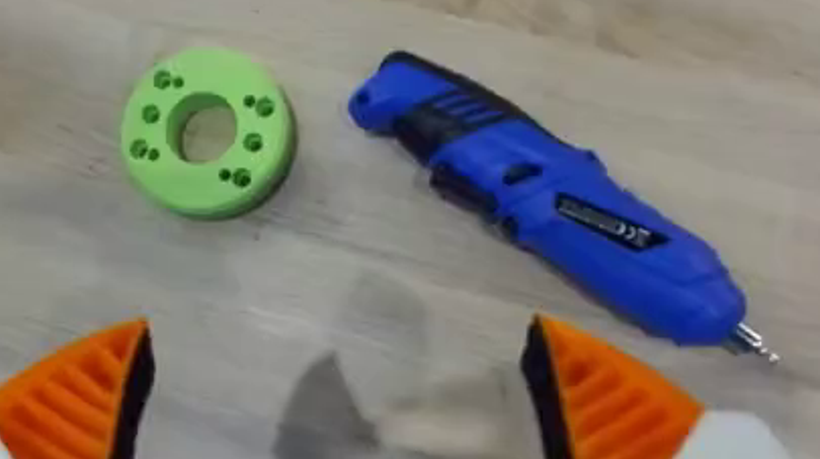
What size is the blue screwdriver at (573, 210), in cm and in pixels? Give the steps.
Real size ~ 22.4 cm
Edge pixels: (373, 77), (763, 338)
Size in pixels = sqrt((763 - 373)**2 + (338 - 77)**2) = 469 px
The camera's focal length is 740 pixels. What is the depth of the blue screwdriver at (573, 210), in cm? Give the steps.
Depth = focal length * real size / size in pixels = 740 * 22.4 / 469 = 35.3 cm
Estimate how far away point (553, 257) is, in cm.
34.3
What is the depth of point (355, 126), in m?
0.390
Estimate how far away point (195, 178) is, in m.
0.378
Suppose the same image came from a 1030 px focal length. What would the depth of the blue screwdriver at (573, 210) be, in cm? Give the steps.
Depth = focal length * real size / size in pixels = 1030 * 22.4 / 469 = 49.2 cm
